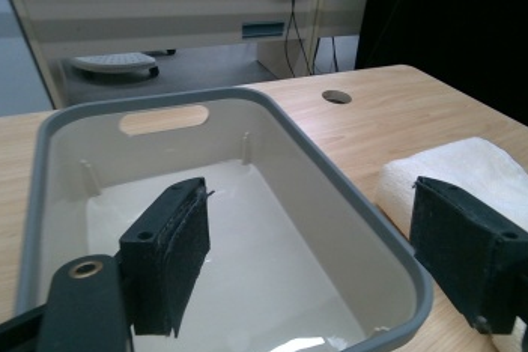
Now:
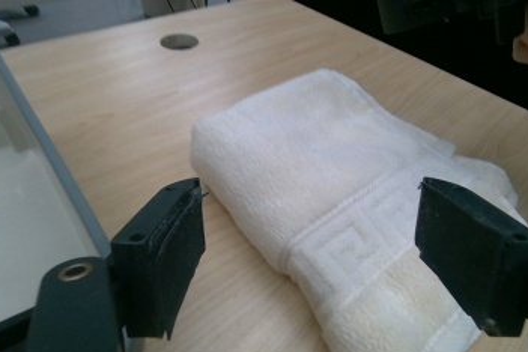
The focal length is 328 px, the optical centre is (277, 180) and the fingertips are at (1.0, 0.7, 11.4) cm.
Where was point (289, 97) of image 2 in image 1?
[455, 156]
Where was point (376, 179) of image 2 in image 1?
out of view
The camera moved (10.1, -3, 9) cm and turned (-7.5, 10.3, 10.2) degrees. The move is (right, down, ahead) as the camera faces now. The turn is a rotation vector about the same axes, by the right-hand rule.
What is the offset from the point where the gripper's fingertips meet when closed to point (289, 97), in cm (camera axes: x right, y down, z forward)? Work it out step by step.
Same point in image 1: (455, 156)
Lens distortion: small
Corrected for the turn = (455, 156) rotated by (7.5, -10.3, -10.2) degrees = (378, 91)
Shift in x = 378 - 289 = 89 px
Pixels from centre = 378 - 277 = 101 px
Depth = (focal length · move right - pixels from centre · move ahead) / shift = (328 · 10.1 - 101 · 9) / 89 = (3312.8 - 909) / 89 = 2403.8 / 89 = 27.0 cm
Right of the camera = (x - centre x) · depth / focal length = (289 - 277) · 27.0 / 328 = 1.0 cm
Down from the camera = (y - centre y) · depth / focal length = (97 - 180) · 27.0 / 328 = -6.8 cm
From the fingertips = (right, down, depth) - fingertips = (1.0, -6.8, 27.0) - (1.0, 0.7, 11.4) = (0.0, -7.5, 15.6) cm
If I closed now, would that point be between the fingertips? no
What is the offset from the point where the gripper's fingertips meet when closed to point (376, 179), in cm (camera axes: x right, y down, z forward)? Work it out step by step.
Same point in image 1: out of view, so can't triangulate
Depth ≈ 21.6 cm
Right of the camera = (x - centre x) · depth / focal length = (376 - 277) · 21.6 / 328 = 6.5 cm
Down from the camera = (y - centre y) · depth / focal length = (179 - 180) · 21.6 / 328 = -0.1 cm
From the fingertips = (right, down, depth) - fingertips = (6.5, -0.1, 21.6) - (1.0, 0.7, 11.4) = (5.5, -0.8, 10.2) cm
If I closed now, would that point be between the fingertips? no
